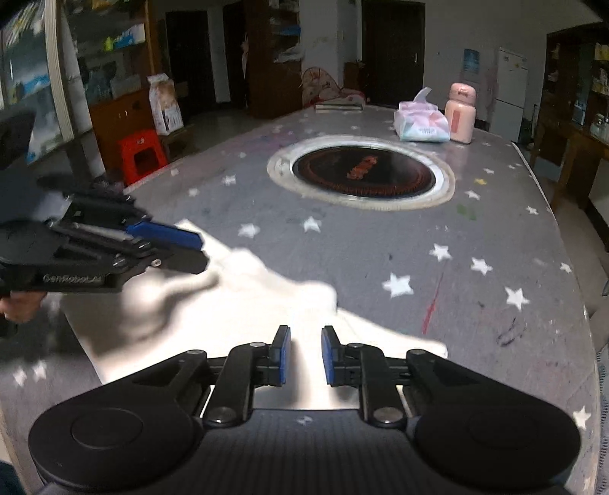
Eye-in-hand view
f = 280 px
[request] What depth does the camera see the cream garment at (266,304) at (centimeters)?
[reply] 19.2 centimeters or so.
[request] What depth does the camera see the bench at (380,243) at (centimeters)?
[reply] 28.0 centimeters or so.
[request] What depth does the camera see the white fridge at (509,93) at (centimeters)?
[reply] 262.5 centimeters or so.
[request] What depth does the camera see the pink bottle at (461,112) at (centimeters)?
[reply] 52.6 centimeters or so.
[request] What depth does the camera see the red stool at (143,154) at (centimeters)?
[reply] 165.7 centimeters or so.
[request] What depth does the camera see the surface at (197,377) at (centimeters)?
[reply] 7.2 centimeters or so.
